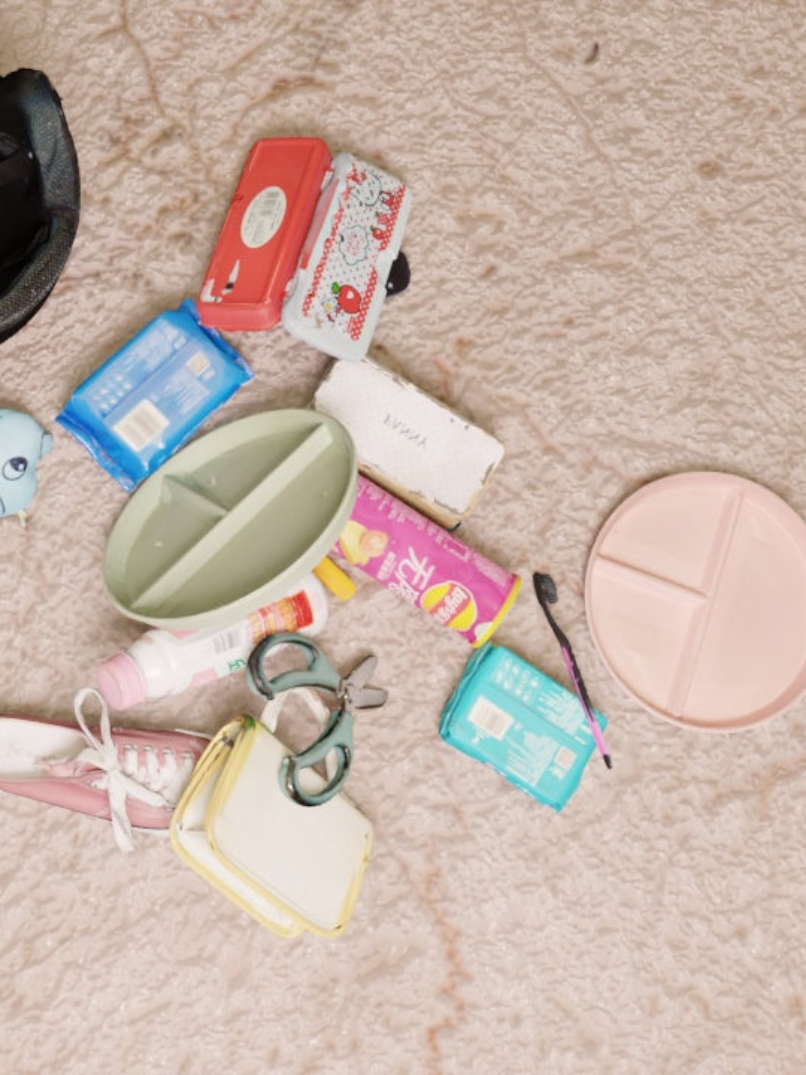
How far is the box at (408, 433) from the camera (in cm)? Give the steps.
Endpoints: (319, 384), (483, 490)
Actual span ~ 16.7 cm
Span in pixels = sqrt((483 - 319)**2 + (490 - 384)**2) = 195 px
Focal length ~ 1370 px
Distance from the camera = focal length * actual span / span in pixels = 1370 * 16.7 / 195 = 117.3 cm
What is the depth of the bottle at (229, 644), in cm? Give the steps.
Endpoints: (96, 687), (328, 605)
Actual span ~ 19.5 cm
Span in pixels = sqrt((328 - 96)**2 + (687 - 605)**2) = 246 px
Distance from the camera = focal length * actual span / span in pixels = 1370 * 19.5 / 246 = 108.6 cm
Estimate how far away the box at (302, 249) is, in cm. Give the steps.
Endpoints: (320, 138), (250, 331)
Actual span ~ 17.5 cm
Span in pixels = sqrt((320 - 250)**2 + (331 - 138)**2) = 205 px
Distance from the camera = focal length * actual span / span in pixels = 1370 * 17.5 / 205 = 117.0 cm
